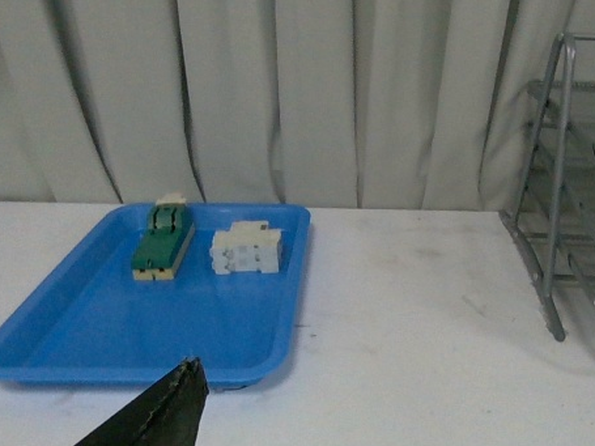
Prompt: Hit the blue tray at column 140, row 314 from its right side, as seen in the image: would it move toward the picture's middle?
A) yes B) no
Response: B

Prompt: If you counted objects on each side of the photo's vertical midline, which side's count, right or left, would leave out the green-and-cream block at column 162, row 245?
A) right B) left
Response: A

